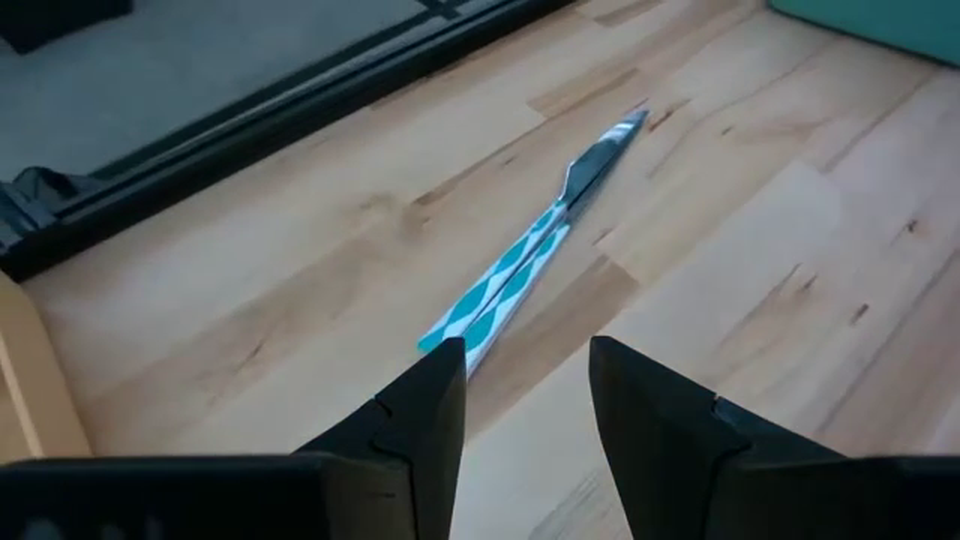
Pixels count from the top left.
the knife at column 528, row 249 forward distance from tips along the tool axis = 15.5 centimeters
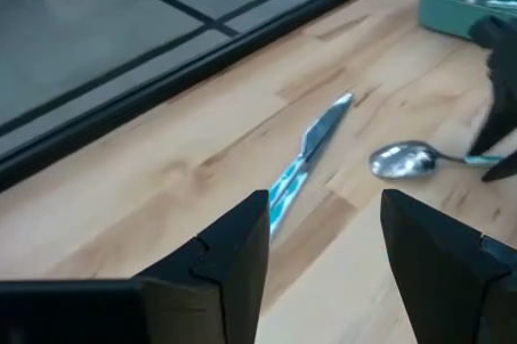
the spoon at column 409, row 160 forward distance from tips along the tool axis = 20.0 centimeters
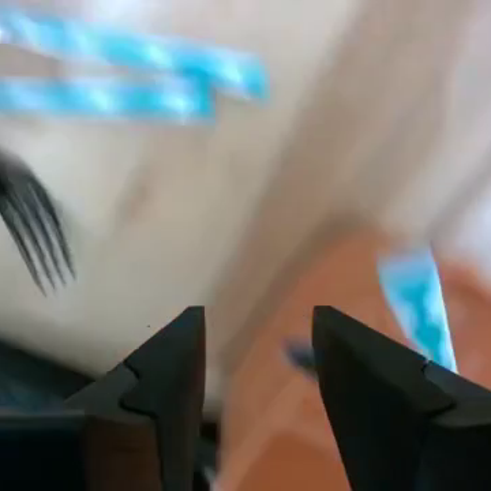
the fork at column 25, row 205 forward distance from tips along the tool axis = 8.3 centimeters
